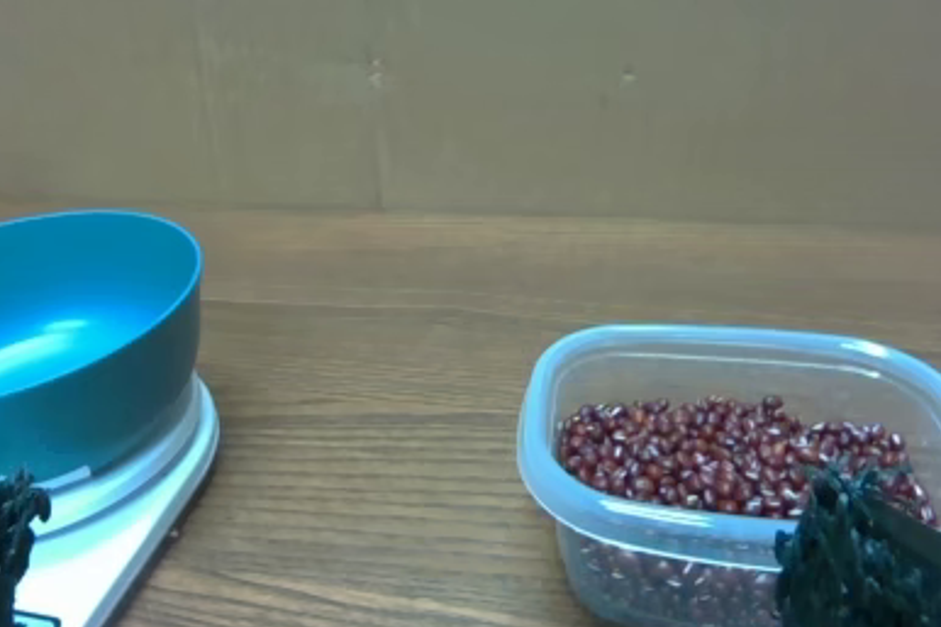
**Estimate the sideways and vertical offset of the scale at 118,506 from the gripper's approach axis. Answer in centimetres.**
left: 12.5 centimetres / down: 16.7 centimetres

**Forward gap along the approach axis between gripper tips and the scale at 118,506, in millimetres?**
177 millimetres

